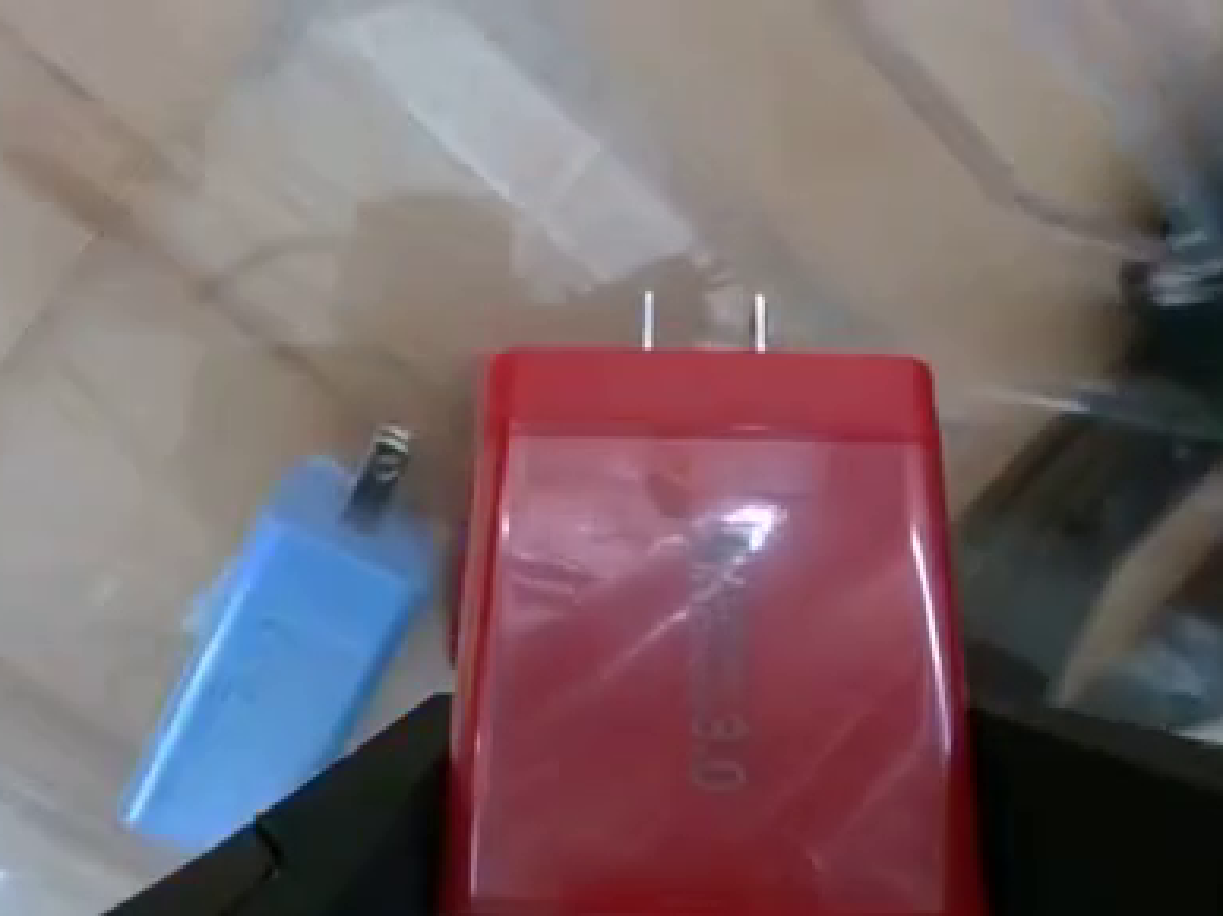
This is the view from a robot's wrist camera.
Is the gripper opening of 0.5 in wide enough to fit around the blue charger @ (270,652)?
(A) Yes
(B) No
(B)
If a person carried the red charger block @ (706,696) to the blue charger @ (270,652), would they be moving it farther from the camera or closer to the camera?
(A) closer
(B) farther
(B)
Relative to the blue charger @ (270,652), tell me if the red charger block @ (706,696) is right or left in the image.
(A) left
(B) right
(B)
